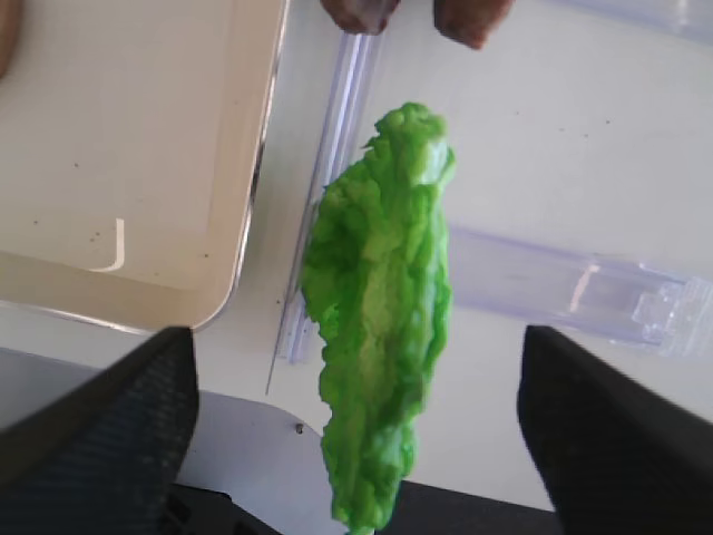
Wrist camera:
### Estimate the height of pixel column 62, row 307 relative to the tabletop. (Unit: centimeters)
roughly 2.3 centimeters

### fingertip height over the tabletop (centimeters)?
roughly 11.3 centimeters

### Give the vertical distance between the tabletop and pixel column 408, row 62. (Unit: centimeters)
roughly 0.0 centimeters

